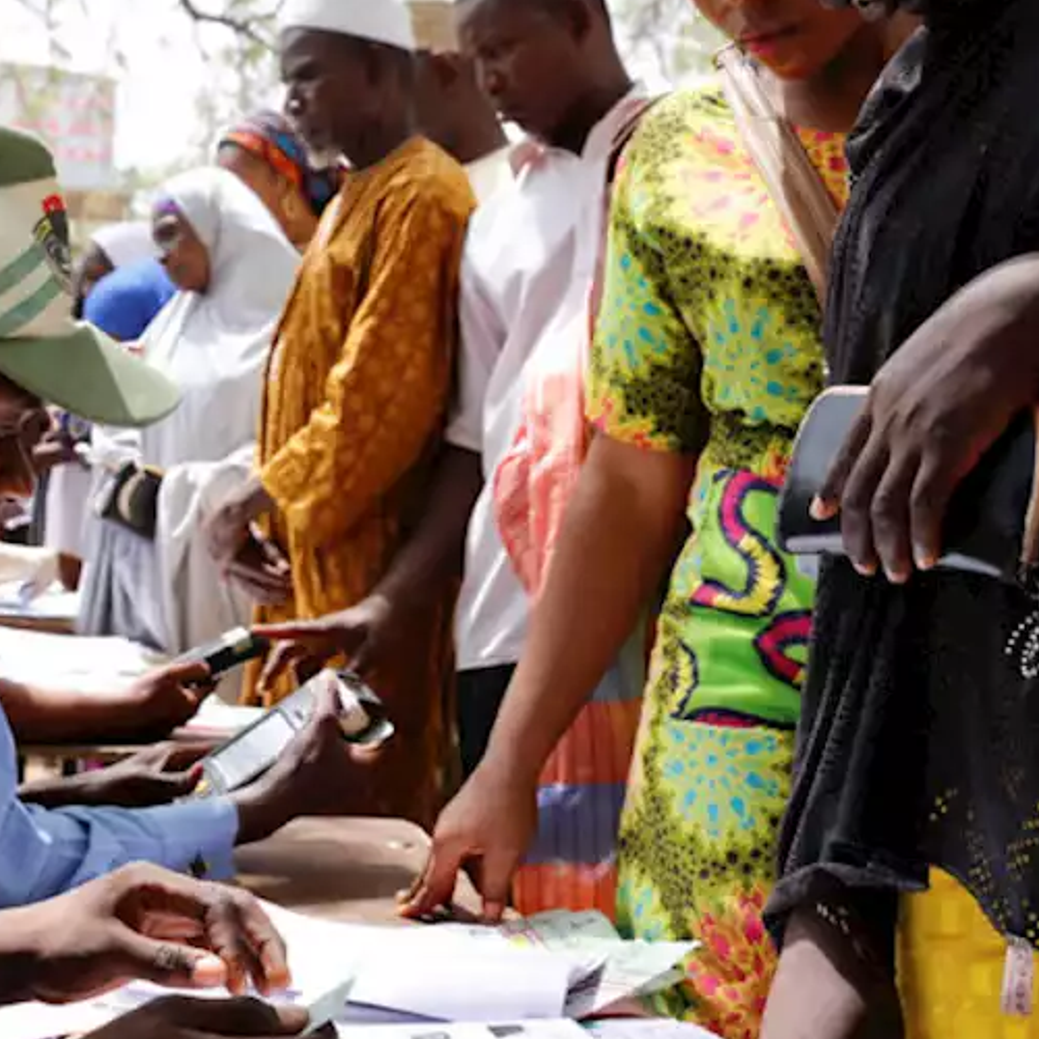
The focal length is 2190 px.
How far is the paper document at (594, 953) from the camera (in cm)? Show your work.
Opposite edges: (500, 927), (677, 981)
Physical span ≈ 16.6 cm
Apparent span = √((677 − 500)² + (981 − 927)²) = 185 px
Distance from the camera = focal length × physical span ÷ apparent span = 2190 × 16.6 ÷ 185 = 196.5 cm
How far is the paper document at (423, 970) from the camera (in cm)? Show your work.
Opposite edges: (274, 927), (583, 964)
Physical span ≈ 27.1 cm
Apparent span = √((583 − 274)² + (964 − 927)²) = 311 px
Distance from the camera = focal length × physical span ÷ apparent span = 2190 × 27.1 ÷ 311 = 190.8 cm
